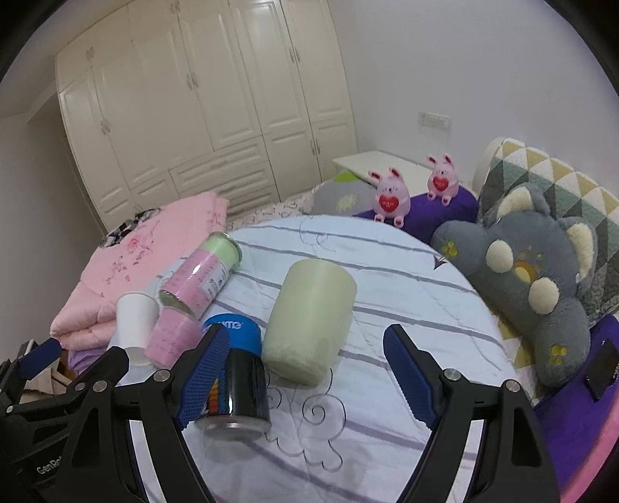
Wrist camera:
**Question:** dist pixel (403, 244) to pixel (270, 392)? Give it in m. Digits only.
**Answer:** 0.271

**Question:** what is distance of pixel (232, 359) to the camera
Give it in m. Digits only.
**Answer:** 0.181

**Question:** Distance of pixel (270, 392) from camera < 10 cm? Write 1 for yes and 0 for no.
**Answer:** 0

